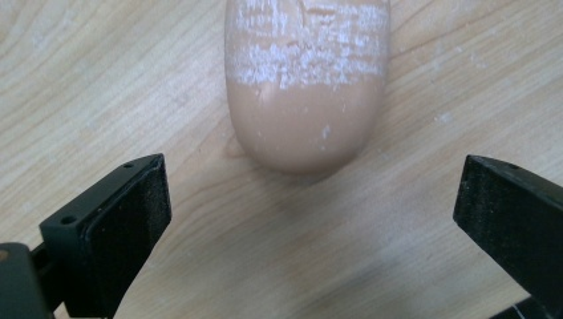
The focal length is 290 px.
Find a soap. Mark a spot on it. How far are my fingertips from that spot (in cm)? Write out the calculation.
Where the fingertips would meet: pixel (307, 176), depth ≈ 11.2 cm
Soap: pixel (306, 80), depth ≈ 9.2 cm
Forward = object depth − fingertip depth = 9.2 − 11.2 = -2.0 cm
Right of the fingertips ≈ -0.2 cm
Down from the fingertips ≈ -3.2 cm
Total distance = √(forward² + right² + down²) = √((-2.0)² + (-0.2)² + (-3.2)²) = 3.8 cm
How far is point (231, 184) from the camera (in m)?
0.126
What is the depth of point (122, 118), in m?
0.123
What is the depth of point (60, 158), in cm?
12.7
